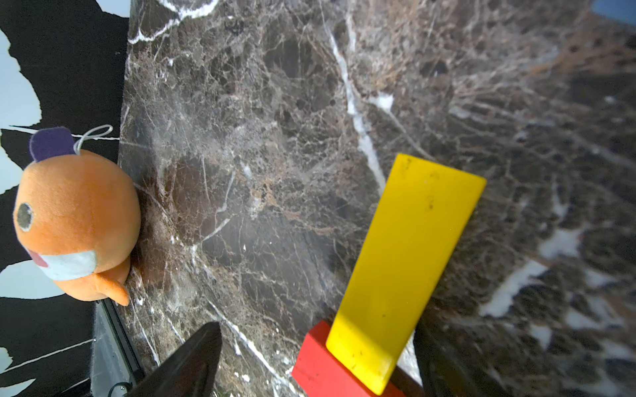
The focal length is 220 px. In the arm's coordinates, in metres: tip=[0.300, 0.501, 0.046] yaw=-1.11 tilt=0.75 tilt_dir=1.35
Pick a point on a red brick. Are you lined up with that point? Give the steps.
Red brick: pixel (317, 371)
Going straight down, the gripper lands at: (331, 318)
Error right in the picture ~ -0.008 m
Error up in the picture ~ -0.027 m
Picture right, in the arm's axes = (cos(yaw), sin(yaw)) = (cos(-1.11), sin(-1.11)) = (0.445, -0.896)
Picture up, in the arm's axes = (-sin(yaw), cos(yaw)) = (0.896, 0.445)
Move = error right * picture right + error up * picture up = -0.008 * (0.445, -0.896) + (-0.027) * (0.896, 0.445) = (-0.028, -0.005) m
Goal = tip + move = (0.300, 0.501) + (-0.028, -0.005) = (0.272, 0.496) m
Length of the move = sqrt((-0.028)**2 + (-0.005)**2) = 0.028 m
Lined up (within 0.02 m)? 0.028 >= 0.02, so no
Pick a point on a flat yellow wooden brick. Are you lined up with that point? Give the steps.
Flat yellow wooden brick: pixel (410, 261)
Going straight down, the gripper lands at: (331, 318)
Error right in the picture ~ 0.035 m
Error up in the picture ~ 0.031 m
Picture right, in the arm's axes = (cos(yaw), sin(yaw)) = (cos(-1.11), sin(-1.11)) = (0.445, -0.896)
Picture up, in the arm's axes = (-sin(yaw), cos(yaw)) = (0.896, 0.445)
Move = error right * picture right + error up * picture up = 0.035 * (0.445, -0.896) + 0.031 * (0.896, 0.445) = (0.043, -0.018) m
Goal = tip + move = (0.300, 0.501) + (0.043, -0.018) = (0.343, 0.483) m
Length of the move = sqrt(0.043**2 + (-0.018)**2) = 0.047 m
Lined up (within 0.02 m)? 0.047 >= 0.02, so no
